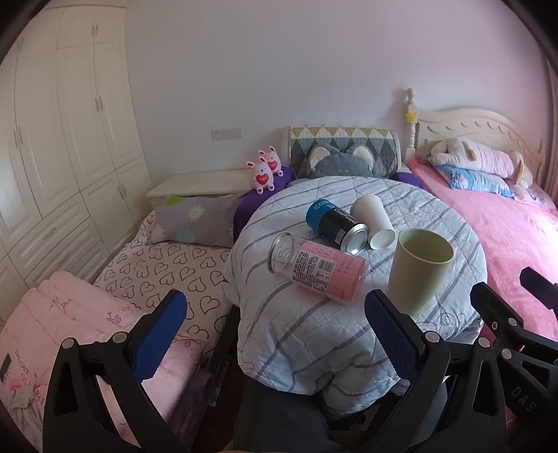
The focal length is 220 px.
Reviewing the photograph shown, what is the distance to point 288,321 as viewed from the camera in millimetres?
290

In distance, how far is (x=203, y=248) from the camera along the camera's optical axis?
1129 millimetres

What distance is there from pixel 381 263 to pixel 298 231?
0.583ft

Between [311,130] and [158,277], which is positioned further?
[311,130]

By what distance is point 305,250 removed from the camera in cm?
28.6

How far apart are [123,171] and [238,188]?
117.9cm

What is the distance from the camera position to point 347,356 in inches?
9.96

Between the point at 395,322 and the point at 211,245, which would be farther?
the point at 211,245

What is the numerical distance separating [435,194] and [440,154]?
386mm

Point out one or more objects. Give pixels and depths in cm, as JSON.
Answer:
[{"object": "heart-print mattress", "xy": [164, 268], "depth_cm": 102.1}]

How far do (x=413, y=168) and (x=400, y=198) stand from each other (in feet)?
2.897

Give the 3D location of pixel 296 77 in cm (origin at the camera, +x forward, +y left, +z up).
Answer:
(115.2, -14.8, 99.4)

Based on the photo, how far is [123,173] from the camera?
1.548 meters

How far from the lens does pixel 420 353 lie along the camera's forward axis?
55 mm

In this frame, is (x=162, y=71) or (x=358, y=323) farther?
(x=162, y=71)

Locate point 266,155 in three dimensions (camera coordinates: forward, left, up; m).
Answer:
(1.111, 0.040, 0.394)

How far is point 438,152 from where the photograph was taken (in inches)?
39.60

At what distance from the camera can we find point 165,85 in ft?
4.347
